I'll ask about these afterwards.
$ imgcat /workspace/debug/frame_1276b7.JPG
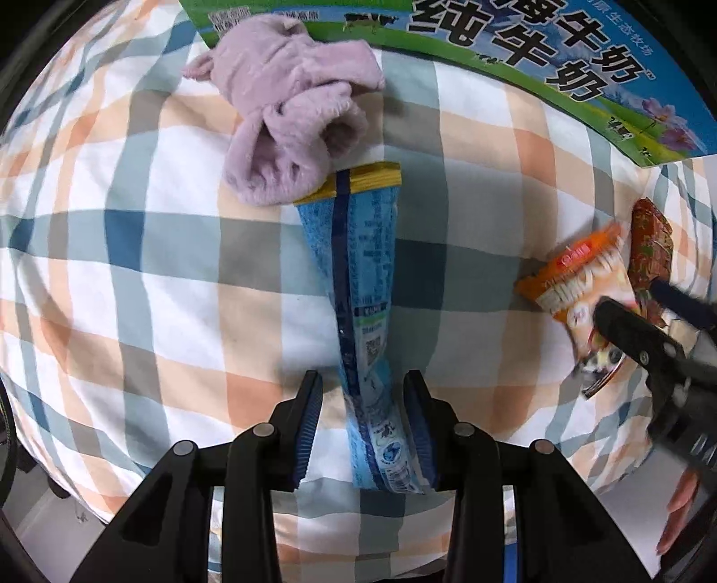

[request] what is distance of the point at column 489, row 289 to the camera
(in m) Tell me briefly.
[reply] 0.118m, roughly.
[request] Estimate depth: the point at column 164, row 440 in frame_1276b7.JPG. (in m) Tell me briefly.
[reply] That's 0.114m.
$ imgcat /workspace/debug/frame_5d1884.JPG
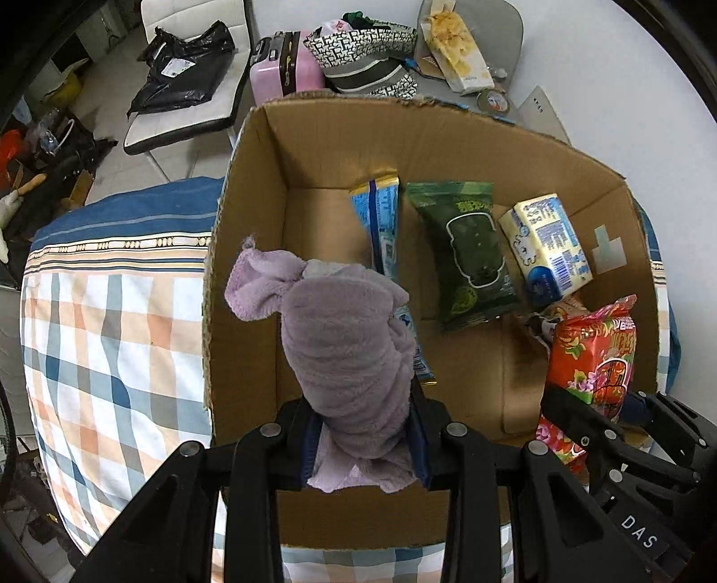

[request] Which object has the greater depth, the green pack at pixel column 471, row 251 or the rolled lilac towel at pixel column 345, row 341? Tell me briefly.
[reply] The green pack is further.
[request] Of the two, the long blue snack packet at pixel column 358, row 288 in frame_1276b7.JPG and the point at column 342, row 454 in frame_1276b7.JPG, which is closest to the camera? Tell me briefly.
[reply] The long blue snack packet at pixel column 358, row 288 in frame_1276b7.JPG sits closer.
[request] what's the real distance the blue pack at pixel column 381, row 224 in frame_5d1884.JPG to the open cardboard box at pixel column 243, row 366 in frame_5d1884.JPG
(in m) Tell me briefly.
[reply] ~0.139m
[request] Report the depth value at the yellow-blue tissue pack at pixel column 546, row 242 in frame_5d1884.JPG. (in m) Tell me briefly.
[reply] I'd estimate 0.194m.
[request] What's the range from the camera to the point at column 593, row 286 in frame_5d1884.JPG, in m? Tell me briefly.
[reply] It's about 0.219m away.
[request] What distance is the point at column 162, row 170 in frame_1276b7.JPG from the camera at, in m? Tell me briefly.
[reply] The depth is 0.088m.
